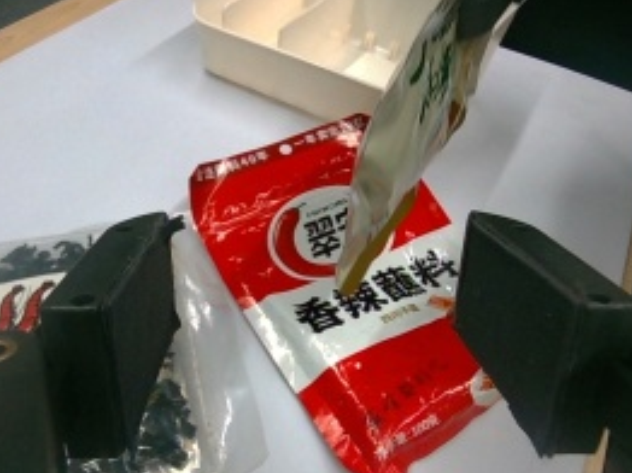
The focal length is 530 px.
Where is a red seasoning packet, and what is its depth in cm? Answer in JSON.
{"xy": [379, 368], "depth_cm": 26.9}
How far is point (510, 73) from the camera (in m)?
0.498
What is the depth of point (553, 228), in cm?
37.2
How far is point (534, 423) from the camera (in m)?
0.083
